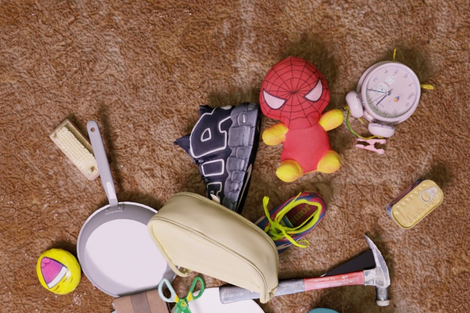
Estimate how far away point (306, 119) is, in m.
0.99
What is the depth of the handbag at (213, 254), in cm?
103.6
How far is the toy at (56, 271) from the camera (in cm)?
112.9
